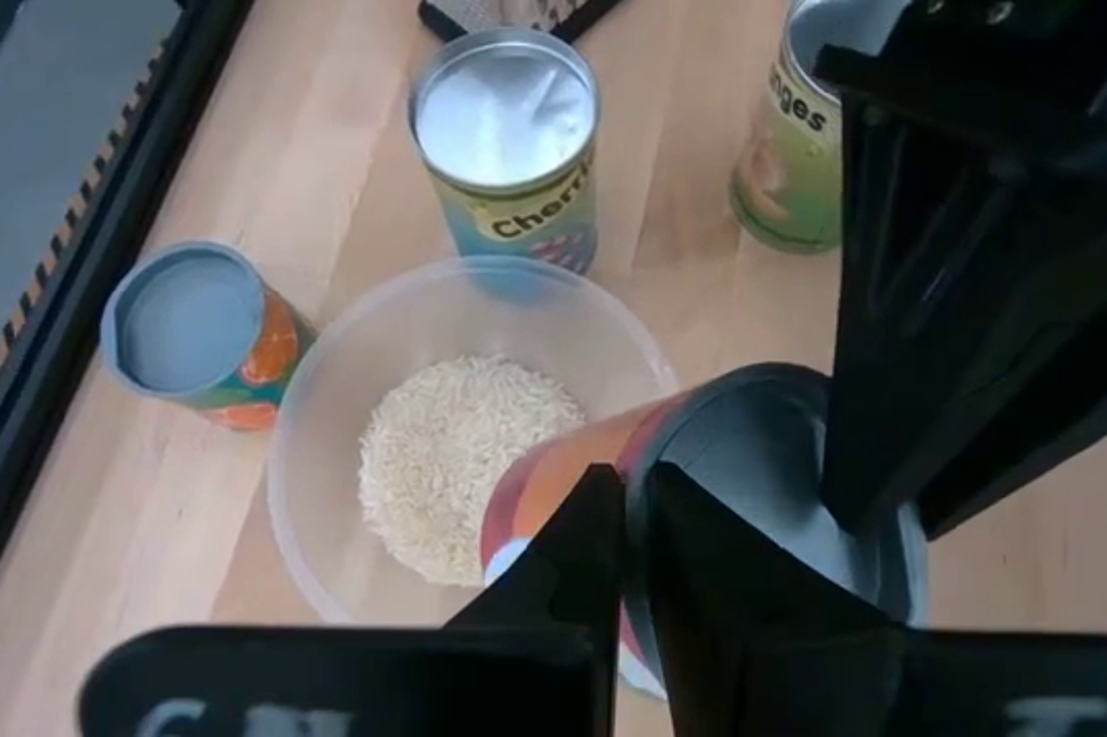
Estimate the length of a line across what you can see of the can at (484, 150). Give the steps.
Physical span ≈ 6.0 cm
Endpoints: (420, 150), (593, 150)
Span in the image = 593 - 420 = 173 px
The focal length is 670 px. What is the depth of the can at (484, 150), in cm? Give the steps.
Depth = focal length * physical span / span in the image = 670 * 6.0 / 173 = 23.2 cm
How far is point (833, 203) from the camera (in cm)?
28.0
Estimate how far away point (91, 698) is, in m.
0.037
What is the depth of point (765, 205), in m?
0.301
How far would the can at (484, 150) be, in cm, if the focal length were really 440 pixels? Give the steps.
Depth = focal length * physical span / span in the image = 440 * 6.0 / 173 = 15.3 cm
